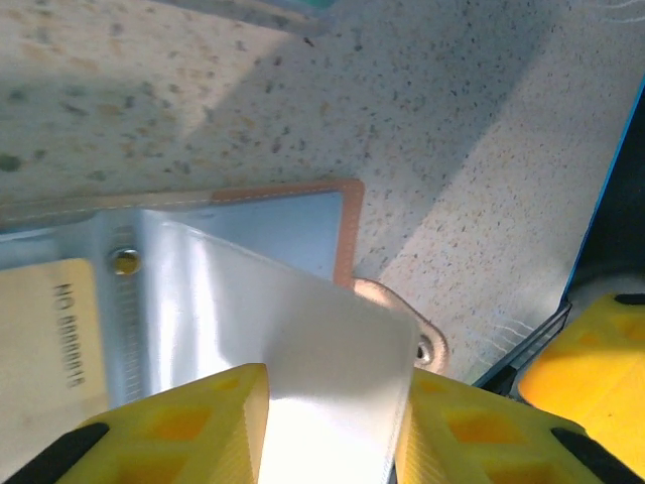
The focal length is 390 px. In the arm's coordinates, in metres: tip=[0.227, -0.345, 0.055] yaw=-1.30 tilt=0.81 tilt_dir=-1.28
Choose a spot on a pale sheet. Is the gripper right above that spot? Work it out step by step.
Pale sheet: pixel (323, 343)
Spot straight below the gripper: (327, 385)
Gap right in the image ~ -0.005 m
Gap up in the image ~ 0.017 m
Image right, in the arm's axes = (cos(yaw), sin(yaw)) = (cos(-1.30), sin(-1.30)) = (0.267, -0.964)
Image up, in the arm's axes = (-sin(yaw), cos(yaw)) = (0.964, 0.267)
Move = gap right * image right + gap up * image up = -0.005 * (0.267, -0.964) + 0.017 * (0.964, 0.267) = (0.015, 0.009) m
Goal = tip + move = (0.227, -0.345) + (0.015, 0.009) = (0.242, -0.336) m
Length of the move = sqrt(0.015**2 + 0.009**2) = 0.017 m
Lined up (within 0.02 m)? 0.017 < 0.02, so yes
